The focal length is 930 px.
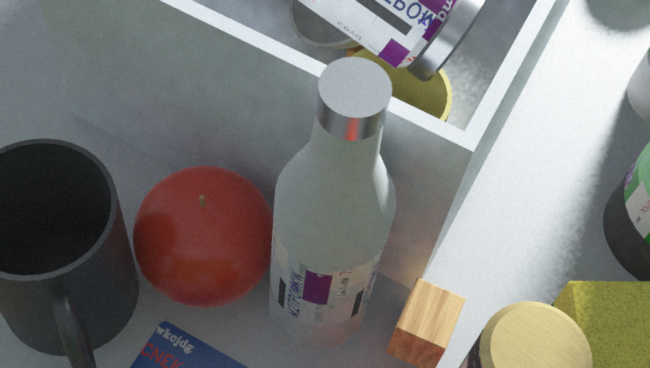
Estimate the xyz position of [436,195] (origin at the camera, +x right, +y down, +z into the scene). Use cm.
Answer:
(5.8, 0.6, 48.2)

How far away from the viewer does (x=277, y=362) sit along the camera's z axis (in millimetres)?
555

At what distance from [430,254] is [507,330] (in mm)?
110

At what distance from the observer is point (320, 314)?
1.678ft

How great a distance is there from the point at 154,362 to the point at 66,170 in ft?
0.412

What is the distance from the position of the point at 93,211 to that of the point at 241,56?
5.78 inches

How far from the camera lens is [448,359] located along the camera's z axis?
0.564 metres

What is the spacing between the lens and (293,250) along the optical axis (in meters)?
0.456

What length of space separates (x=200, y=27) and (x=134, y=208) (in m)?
0.172

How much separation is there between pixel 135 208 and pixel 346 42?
0.173 meters

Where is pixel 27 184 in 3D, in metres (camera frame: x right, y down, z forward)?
(-0.167, 0.000, 0.519)

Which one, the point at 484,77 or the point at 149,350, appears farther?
the point at 484,77

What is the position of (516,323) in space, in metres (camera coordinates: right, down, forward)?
(0.089, 0.065, 0.434)

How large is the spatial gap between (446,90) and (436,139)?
0.398 feet

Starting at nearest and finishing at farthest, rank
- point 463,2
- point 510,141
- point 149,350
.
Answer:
point 463,2 → point 149,350 → point 510,141

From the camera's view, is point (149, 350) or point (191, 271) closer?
point (191, 271)

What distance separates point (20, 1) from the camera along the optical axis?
0.672 m

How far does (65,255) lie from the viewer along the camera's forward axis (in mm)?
574

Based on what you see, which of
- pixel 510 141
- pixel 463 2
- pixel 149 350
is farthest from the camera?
pixel 510 141

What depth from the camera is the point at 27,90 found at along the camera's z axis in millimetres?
636

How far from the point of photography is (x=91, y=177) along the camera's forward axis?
0.507 metres

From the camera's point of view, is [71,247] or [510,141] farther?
[510,141]

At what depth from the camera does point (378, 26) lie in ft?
1.680
